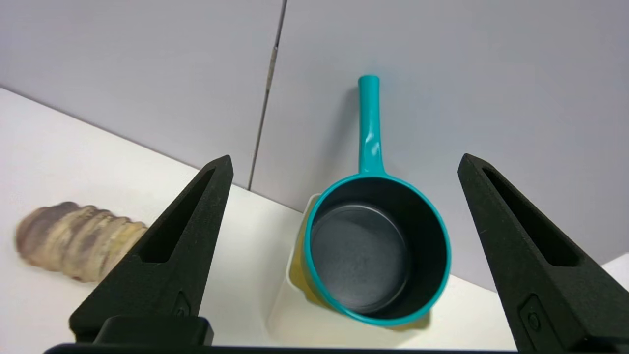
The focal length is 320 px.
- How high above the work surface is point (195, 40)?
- around 184 mm
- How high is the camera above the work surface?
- around 342 mm
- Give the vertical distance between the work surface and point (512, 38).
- around 290 mm
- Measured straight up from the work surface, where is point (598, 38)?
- around 309 mm
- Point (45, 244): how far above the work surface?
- around 38 mm
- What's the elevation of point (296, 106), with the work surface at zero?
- around 157 mm
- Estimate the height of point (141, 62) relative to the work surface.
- around 132 mm
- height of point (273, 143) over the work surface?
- around 96 mm
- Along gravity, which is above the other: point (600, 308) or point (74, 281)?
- point (600, 308)
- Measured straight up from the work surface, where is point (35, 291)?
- around 0 mm
